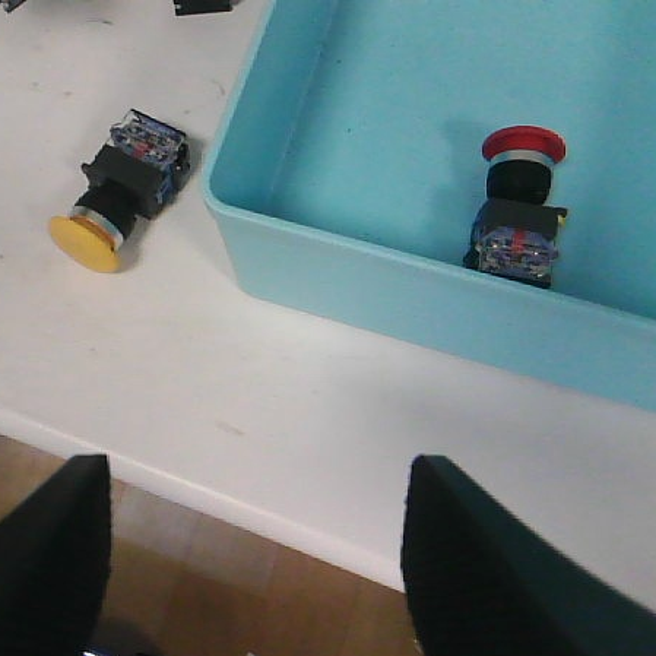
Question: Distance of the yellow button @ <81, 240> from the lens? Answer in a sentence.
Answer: The distance between the camera and the yellow button @ <81, 240> comes out to 34.1 centimetres.

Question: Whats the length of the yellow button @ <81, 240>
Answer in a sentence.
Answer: The maximum extent of the yellow button @ <81, 240> is roughly 3.8 centimetres.

